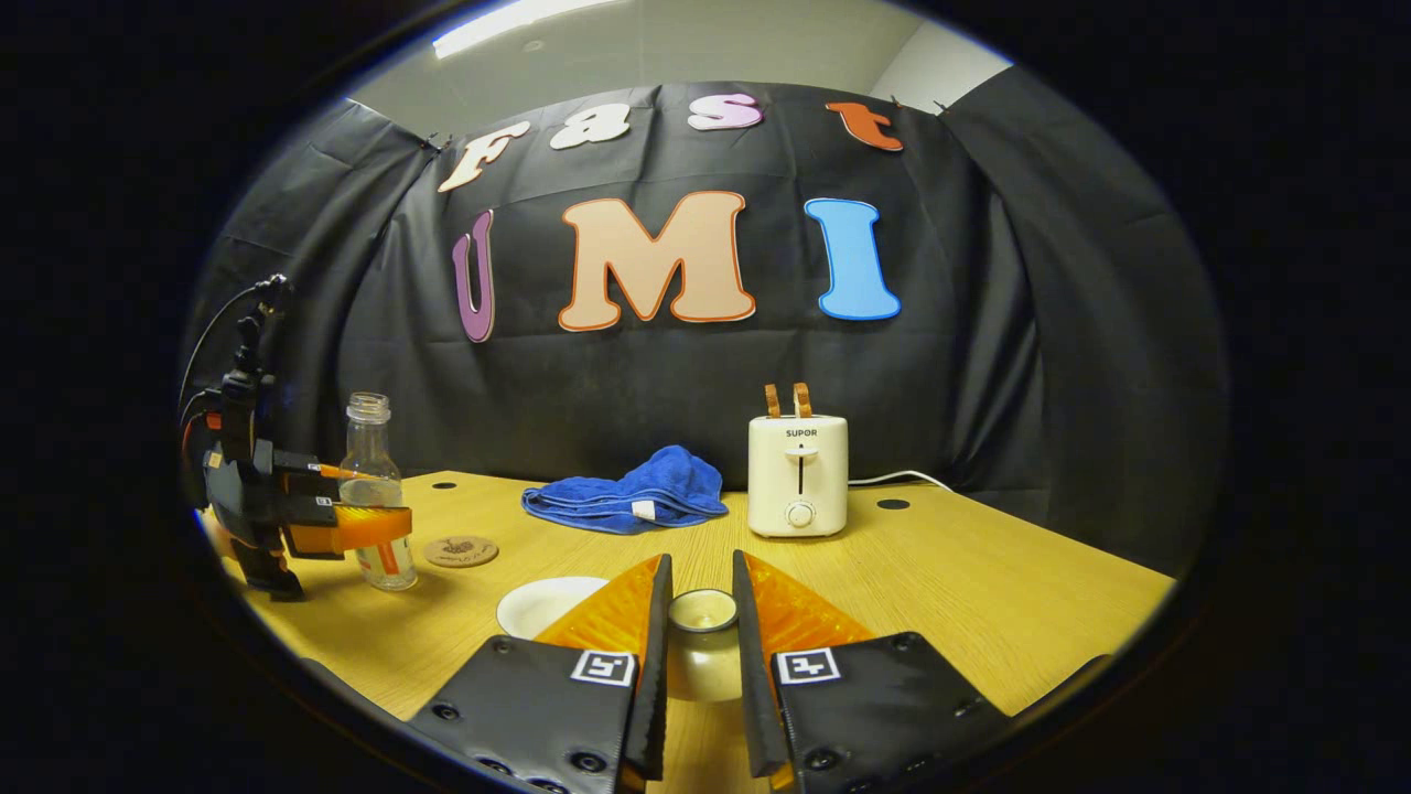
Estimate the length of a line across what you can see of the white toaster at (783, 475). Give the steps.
Real size ≈ 13.3 cm
Edges: (747, 475), (848, 475)
Size in pixels = 848 − 747 = 101 px
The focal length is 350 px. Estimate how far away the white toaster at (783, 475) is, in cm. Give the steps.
Depth = focal length × real size / size in pixels = 350 × 13.3 / 101 = 46.1 cm
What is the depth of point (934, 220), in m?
0.583
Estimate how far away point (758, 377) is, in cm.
67.4
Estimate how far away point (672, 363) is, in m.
0.678
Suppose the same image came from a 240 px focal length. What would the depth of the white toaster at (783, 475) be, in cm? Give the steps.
Depth = focal length × real size / size in pixels = 240 × 13.3 / 101 = 31.6 cm
